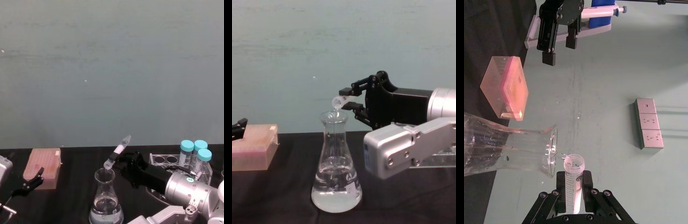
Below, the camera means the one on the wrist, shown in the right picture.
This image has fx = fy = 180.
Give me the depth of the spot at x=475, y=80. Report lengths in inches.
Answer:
11.7 in.
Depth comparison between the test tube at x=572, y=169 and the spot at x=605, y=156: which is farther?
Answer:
The spot at x=605, y=156.
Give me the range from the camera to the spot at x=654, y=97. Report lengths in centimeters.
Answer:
96.0 cm.
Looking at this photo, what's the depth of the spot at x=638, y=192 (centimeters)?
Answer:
73.0 cm.
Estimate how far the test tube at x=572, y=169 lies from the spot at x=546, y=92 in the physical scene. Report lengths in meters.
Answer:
0.808 m.
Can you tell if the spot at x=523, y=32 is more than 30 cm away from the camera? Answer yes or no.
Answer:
Yes.
